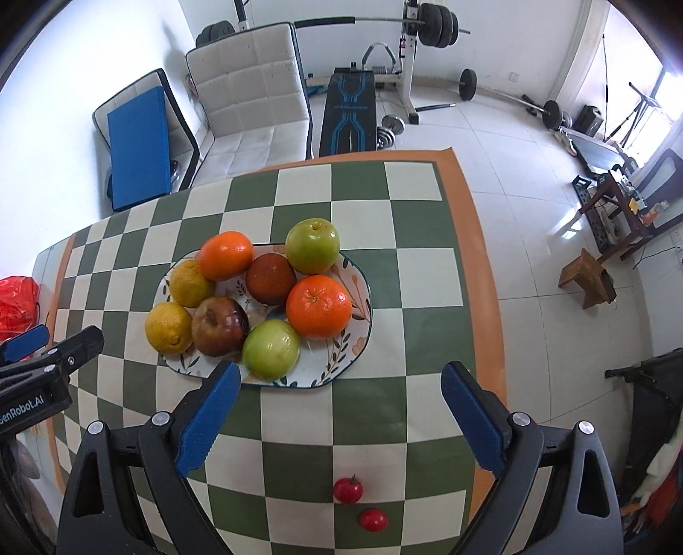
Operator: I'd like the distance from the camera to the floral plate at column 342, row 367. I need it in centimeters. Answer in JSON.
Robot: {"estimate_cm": 24}
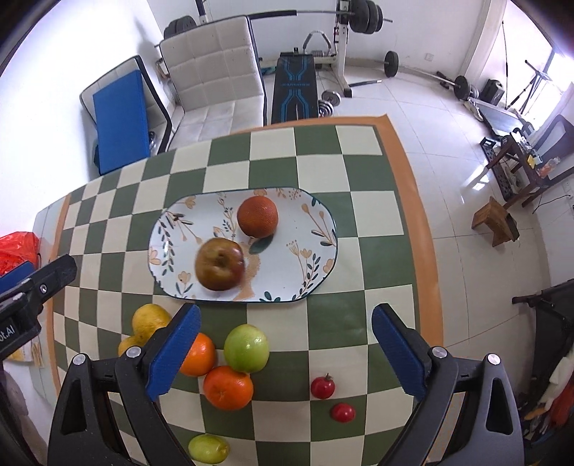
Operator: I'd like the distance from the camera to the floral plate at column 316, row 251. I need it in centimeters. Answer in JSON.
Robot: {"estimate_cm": 28}
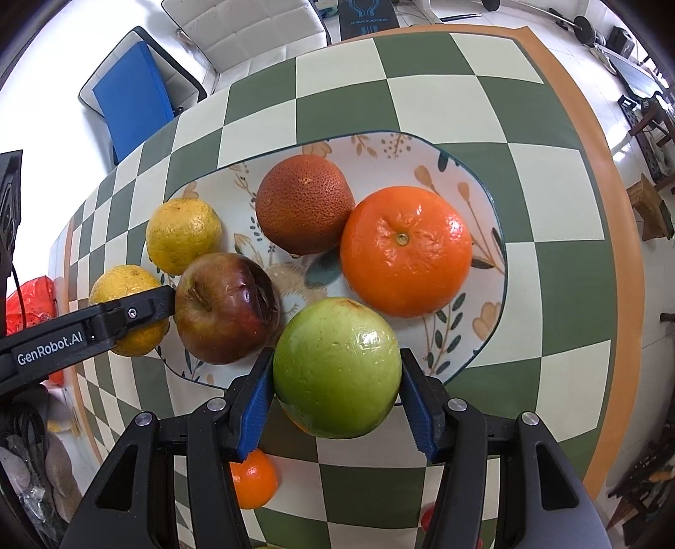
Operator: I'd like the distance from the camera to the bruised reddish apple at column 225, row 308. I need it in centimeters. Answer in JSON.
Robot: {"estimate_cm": 12}
